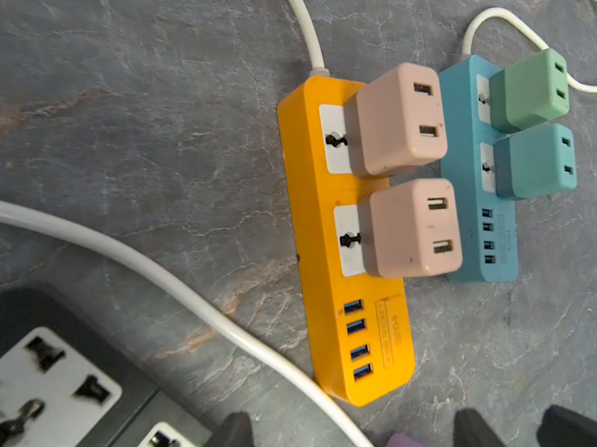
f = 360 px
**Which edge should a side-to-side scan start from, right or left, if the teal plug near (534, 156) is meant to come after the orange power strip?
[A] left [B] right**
A

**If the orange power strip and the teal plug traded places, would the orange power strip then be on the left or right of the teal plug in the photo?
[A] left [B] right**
B

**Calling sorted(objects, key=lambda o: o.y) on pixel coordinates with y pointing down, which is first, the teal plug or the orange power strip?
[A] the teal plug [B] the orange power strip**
A

